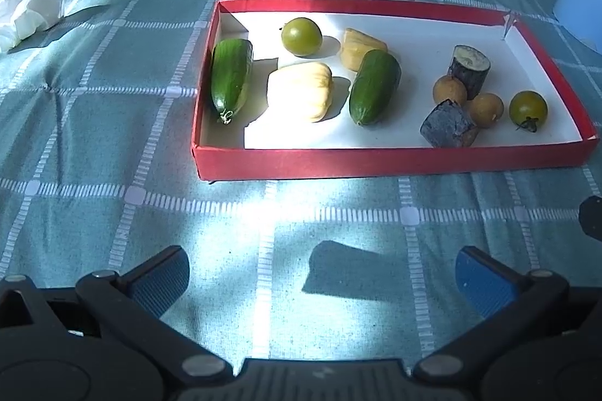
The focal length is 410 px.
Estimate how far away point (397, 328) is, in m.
0.210
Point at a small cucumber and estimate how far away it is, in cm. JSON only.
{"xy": [376, 81], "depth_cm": 29.4}
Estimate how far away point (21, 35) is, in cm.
33.5
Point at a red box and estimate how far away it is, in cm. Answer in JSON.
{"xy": [225, 160], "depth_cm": 24.3}
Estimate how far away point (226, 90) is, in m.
0.278
